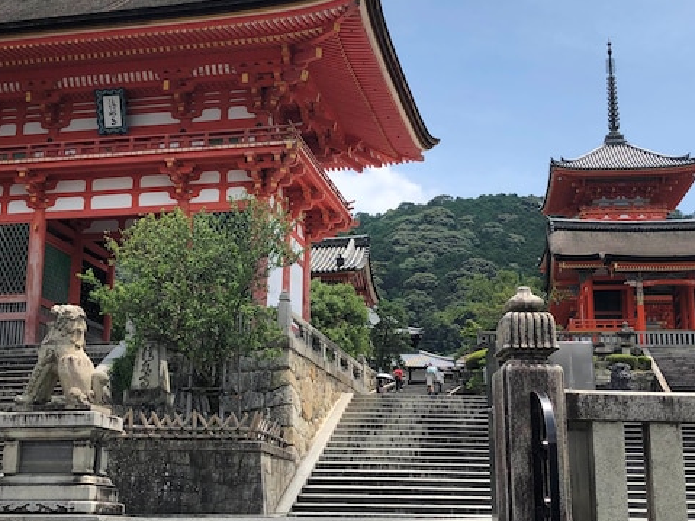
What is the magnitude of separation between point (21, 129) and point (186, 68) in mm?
5527

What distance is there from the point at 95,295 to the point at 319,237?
9.92 m

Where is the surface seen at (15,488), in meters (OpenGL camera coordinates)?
(-4.76, -3.26, -13.17)

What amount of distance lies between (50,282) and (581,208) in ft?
98.3

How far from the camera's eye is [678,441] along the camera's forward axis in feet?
18.2

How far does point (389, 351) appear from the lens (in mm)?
49063

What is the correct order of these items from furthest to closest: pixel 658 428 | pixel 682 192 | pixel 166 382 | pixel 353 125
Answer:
pixel 682 192
pixel 353 125
pixel 166 382
pixel 658 428

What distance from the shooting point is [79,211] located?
24.8 m

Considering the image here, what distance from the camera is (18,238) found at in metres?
24.9

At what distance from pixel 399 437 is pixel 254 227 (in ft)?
18.5

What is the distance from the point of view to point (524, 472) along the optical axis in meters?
5.36

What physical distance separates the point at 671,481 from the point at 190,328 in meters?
14.0

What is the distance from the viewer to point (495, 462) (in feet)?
18.6

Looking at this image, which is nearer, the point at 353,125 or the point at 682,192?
the point at 353,125

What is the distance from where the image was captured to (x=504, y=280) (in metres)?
49.1

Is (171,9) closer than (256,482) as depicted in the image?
No

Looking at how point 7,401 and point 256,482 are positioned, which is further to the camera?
point 7,401

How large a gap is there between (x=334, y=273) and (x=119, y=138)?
21650mm

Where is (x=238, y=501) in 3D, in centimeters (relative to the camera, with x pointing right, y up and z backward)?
(-186, -410, -1574)

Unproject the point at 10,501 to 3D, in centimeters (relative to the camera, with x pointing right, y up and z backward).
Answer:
(-478, -341, -1306)

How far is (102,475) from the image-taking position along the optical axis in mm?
13874

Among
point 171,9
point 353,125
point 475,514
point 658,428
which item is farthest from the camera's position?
point 353,125

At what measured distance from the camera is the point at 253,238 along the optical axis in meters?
20.4
